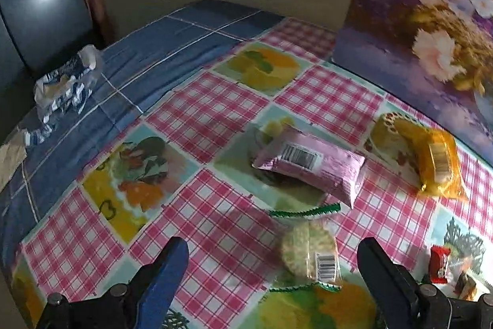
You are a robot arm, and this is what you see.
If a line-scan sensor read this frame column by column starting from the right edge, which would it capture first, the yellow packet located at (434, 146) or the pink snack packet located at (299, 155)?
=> the yellow packet
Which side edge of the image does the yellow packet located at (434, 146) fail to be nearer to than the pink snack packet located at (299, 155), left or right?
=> left
